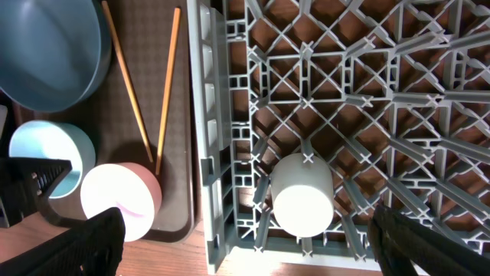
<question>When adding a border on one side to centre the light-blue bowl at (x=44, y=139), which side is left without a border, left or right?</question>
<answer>Right.</answer>
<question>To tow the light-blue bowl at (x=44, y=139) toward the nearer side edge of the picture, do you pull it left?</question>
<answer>Yes.</answer>
